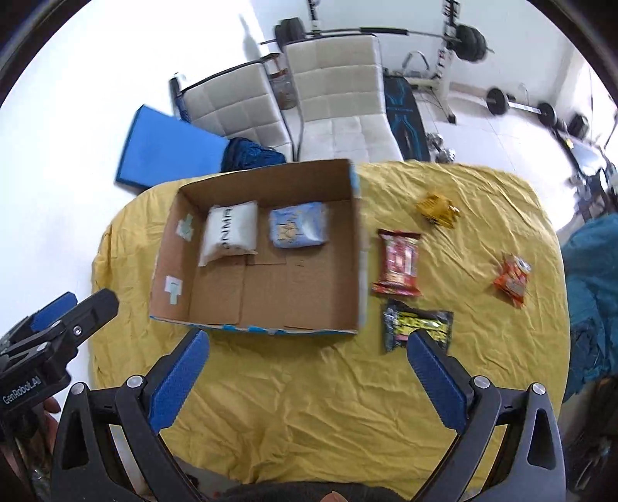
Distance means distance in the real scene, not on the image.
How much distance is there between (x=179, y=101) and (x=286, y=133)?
49.4 cm

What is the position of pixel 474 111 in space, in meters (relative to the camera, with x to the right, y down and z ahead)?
(1.460, -1.322, 1.408)

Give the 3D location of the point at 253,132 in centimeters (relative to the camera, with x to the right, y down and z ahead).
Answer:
(-23.6, -56.5, 91.6)

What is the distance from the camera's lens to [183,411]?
0.361m

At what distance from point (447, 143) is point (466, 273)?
4.810 ft

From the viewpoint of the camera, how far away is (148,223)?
0.540 metres

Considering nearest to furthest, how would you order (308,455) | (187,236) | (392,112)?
(308,455) → (187,236) → (392,112)

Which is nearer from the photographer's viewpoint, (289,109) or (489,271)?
(489,271)

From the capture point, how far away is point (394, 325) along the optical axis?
1.150 ft

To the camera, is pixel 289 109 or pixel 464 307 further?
pixel 289 109

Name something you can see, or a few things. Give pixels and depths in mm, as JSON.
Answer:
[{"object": "yellow cloth", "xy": [331, 405], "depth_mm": 328}]

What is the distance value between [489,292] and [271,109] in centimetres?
94.3

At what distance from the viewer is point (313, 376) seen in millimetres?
351

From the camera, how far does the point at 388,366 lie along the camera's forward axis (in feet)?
1.091

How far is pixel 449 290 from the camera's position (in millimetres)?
355

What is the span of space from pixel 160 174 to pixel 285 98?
61.42 inches

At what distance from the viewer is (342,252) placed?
40.8 cm

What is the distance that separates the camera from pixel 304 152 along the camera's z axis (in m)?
0.930
